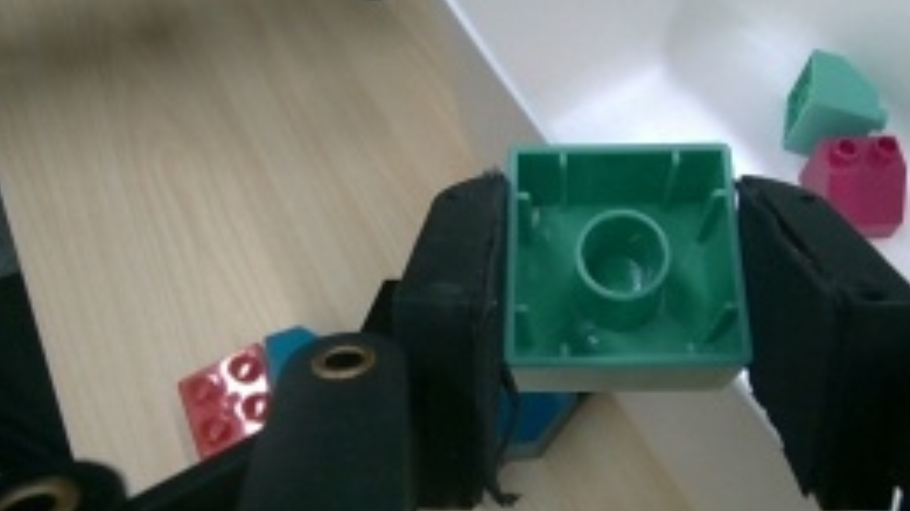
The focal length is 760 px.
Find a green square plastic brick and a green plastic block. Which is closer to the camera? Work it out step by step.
Green square plastic brick: pixel (624, 313), depth ≈ 9.6 cm
Green plastic block: pixel (831, 99), depth ≈ 30.5 cm
Depths: 9.6 < 30.5
Answer: green square plastic brick
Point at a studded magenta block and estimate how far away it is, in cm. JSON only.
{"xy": [852, 173], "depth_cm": 29.0}
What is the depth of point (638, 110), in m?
0.345
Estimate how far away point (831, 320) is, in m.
0.073
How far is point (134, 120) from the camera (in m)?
0.355
